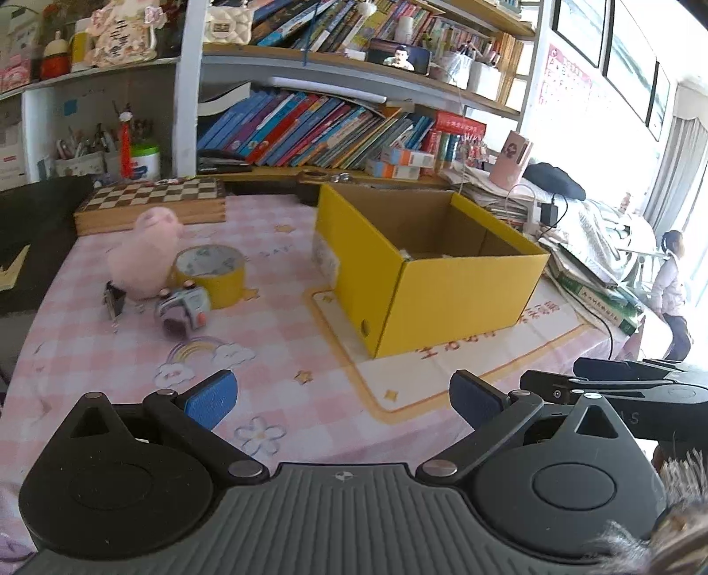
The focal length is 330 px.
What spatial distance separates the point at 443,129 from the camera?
86.8cm

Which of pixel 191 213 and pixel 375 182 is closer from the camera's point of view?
pixel 191 213

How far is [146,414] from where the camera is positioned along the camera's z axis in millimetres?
79

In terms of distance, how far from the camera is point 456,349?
1.213 feet

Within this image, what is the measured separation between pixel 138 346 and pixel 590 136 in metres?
2.22

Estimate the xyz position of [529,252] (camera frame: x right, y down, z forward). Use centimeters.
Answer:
(25.0, -5.7, 38.8)

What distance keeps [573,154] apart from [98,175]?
2.10m

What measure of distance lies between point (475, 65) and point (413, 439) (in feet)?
2.91

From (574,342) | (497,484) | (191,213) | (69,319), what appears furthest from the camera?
(191,213)

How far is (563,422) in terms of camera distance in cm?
6.8

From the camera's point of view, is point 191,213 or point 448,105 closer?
point 191,213

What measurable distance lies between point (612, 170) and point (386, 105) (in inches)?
77.49

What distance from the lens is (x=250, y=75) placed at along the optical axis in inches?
27.67

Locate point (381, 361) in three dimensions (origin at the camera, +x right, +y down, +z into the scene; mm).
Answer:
(41, 69, 336)

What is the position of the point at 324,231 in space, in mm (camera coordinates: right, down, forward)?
(-24, -84, 430)

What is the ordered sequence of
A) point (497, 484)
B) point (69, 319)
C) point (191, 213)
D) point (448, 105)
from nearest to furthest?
point (497, 484) → point (69, 319) → point (191, 213) → point (448, 105)

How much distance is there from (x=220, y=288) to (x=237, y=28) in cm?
53.7

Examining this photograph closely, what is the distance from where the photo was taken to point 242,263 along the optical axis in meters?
0.37

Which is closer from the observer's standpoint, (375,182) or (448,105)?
(375,182)

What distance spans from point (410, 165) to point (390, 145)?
0.08 m

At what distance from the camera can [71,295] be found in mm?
325

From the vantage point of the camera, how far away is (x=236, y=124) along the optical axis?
0.65 metres

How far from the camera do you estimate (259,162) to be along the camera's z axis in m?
0.72
